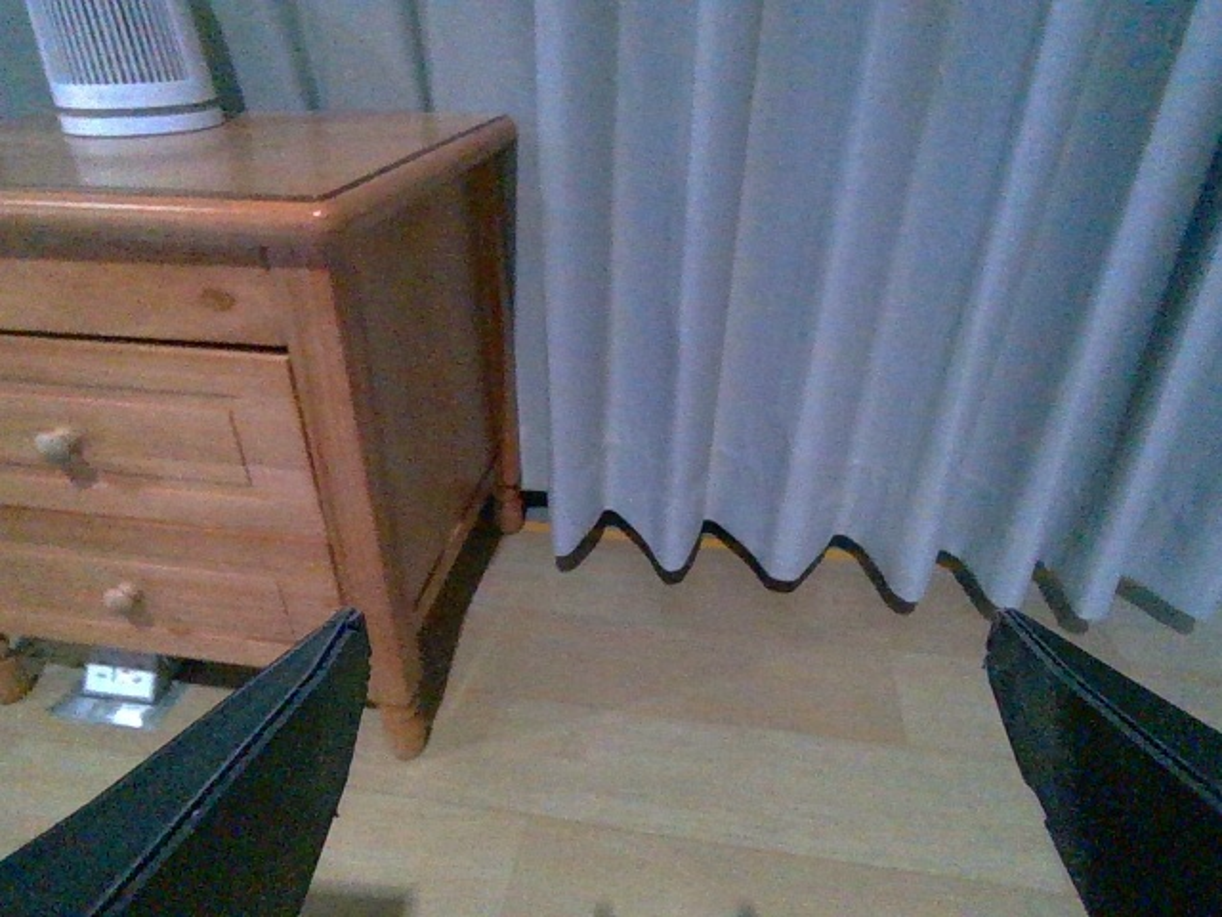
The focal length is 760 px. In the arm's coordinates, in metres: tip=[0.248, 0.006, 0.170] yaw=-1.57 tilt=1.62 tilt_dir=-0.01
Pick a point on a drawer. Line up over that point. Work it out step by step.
Drawer: at (218, 304)
Spot straight below the gripper: below the picture
Offset right in the picture ≈ -0.235 m
Offset up in the picture ≈ 0.349 m
Picture right, in the arm's axes = (cos(yaw), sin(yaw)) = (cos(-1.57), sin(-1.57)) = (0.001, -1.000)
Picture up, in the arm's axes = (-sin(yaw), cos(yaw)) = (1.000, 0.001)
Move = offset right · picture right + offset up · picture up = -0.235 · (0.001, -1.000) + 0.349 · (1.000, 0.001) = (0.349, 0.235) m
New position = tip + move = (0.248, 0.006) + (0.349, 0.235) = (0.597, 0.241) m
Distance to move = √(0.349² + 0.235²) = 0.421 m
Lined up before moving (within 0.02 m)? 0.421 ≥ 0.02, so no
